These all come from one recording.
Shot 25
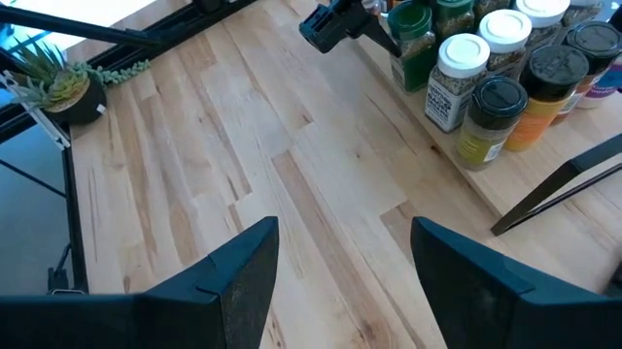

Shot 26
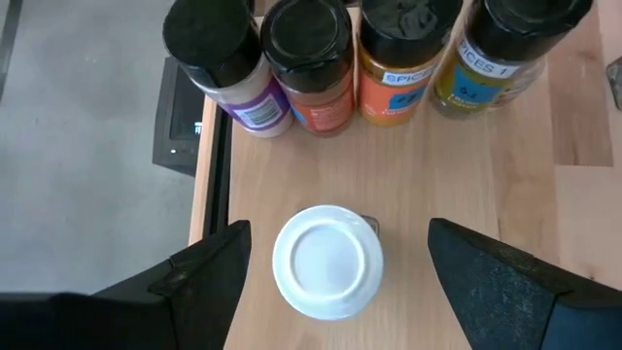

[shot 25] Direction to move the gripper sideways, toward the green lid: right.
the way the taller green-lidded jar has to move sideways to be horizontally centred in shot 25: left.
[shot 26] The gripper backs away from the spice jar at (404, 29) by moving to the left.
